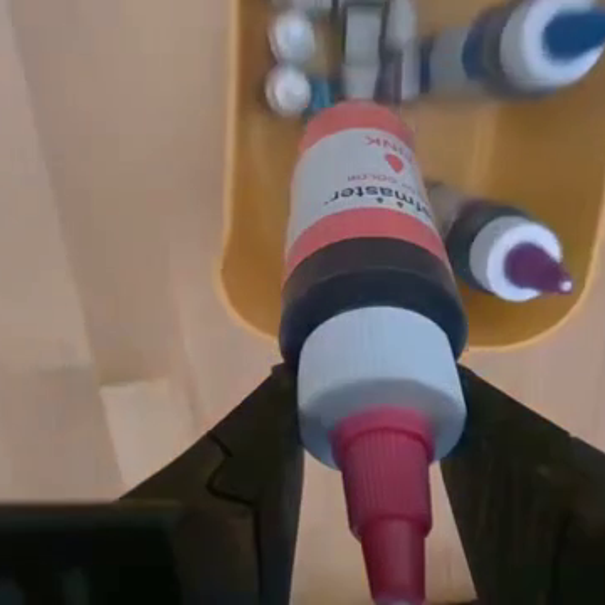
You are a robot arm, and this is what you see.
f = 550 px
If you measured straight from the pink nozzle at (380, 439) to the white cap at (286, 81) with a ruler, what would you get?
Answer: Measured in 3D, the distance from the pink nozzle at (380, 439) to the white cap at (286, 81) is 17.1 cm.
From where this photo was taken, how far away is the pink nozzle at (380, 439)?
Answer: The camera sees the pink nozzle at (380, 439) at a depth of 7.5 cm.
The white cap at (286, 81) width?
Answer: The width across the white cap at (286, 81) works out to 1.7 cm.
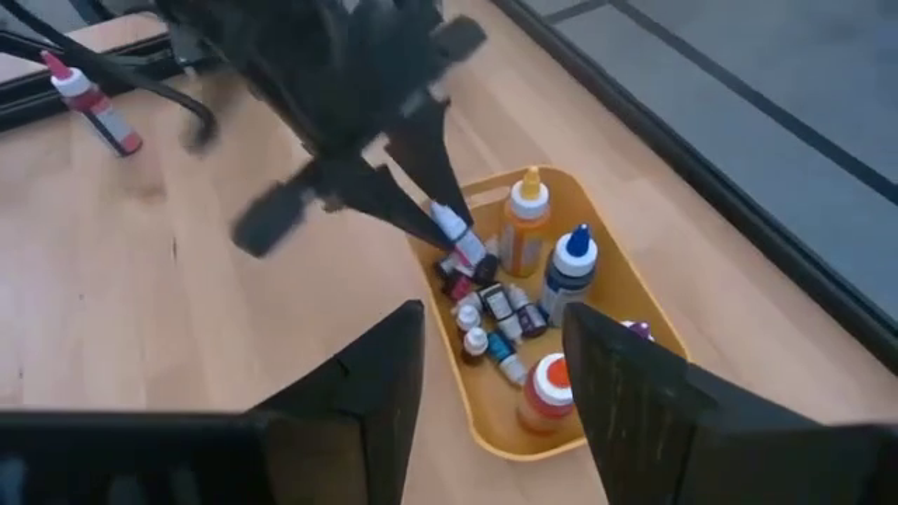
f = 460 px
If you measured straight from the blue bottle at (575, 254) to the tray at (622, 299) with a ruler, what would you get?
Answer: Measured in 3D, the distance from the blue bottle at (575, 254) to the tray at (622, 299) is 6.6 cm.
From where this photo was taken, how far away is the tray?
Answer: The camera sees the tray at a depth of 33.6 cm.
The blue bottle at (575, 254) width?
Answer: The width across the blue bottle at (575, 254) works out to 3.1 cm.
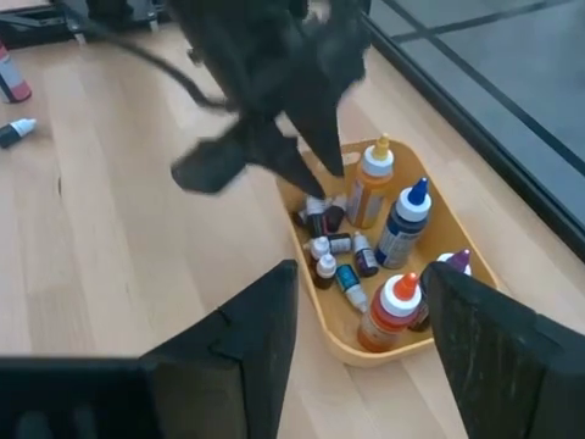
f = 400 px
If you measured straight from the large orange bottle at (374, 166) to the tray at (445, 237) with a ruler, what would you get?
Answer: Measured in 3D, the distance from the large orange bottle at (374, 166) to the tray at (445, 237) is 9.3 cm.
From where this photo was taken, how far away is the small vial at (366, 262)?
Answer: The camera sees the small vial at (366, 262) at a depth of 38.5 cm.
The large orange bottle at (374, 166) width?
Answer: The width across the large orange bottle at (374, 166) works out to 3.1 cm.
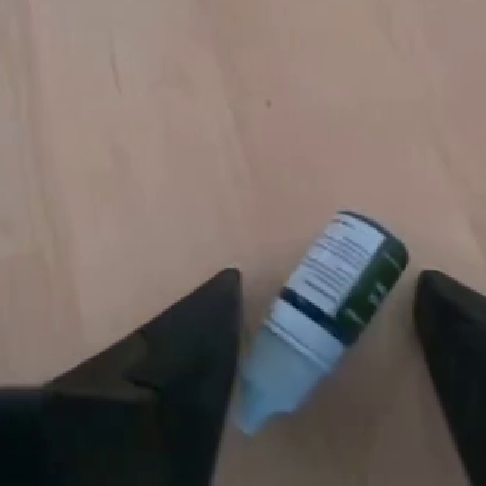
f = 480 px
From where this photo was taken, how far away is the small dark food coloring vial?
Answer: The camera sees the small dark food coloring vial at a depth of 9.2 cm.
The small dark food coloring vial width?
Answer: The width across the small dark food coloring vial works out to 1.7 cm.
